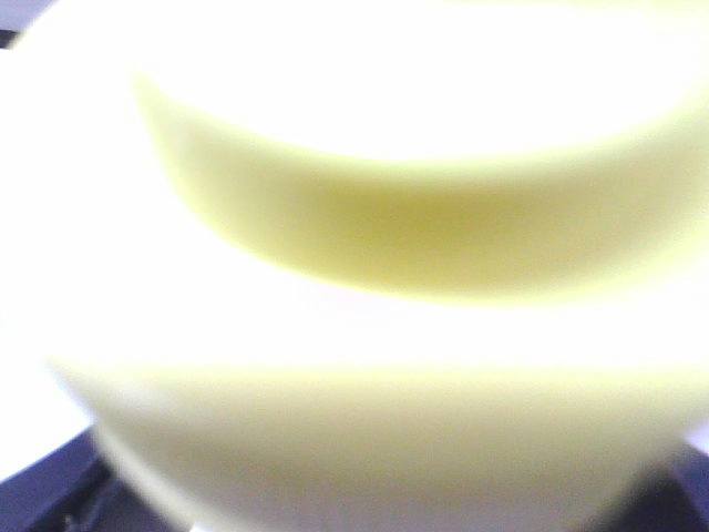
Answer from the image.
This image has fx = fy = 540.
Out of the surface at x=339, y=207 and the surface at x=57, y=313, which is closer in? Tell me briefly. Going with the surface at x=57, y=313.
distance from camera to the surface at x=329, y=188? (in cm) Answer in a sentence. It's about 26.2 centimetres away.
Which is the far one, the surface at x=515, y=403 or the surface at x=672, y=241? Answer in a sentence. The surface at x=672, y=241 sits farther back.
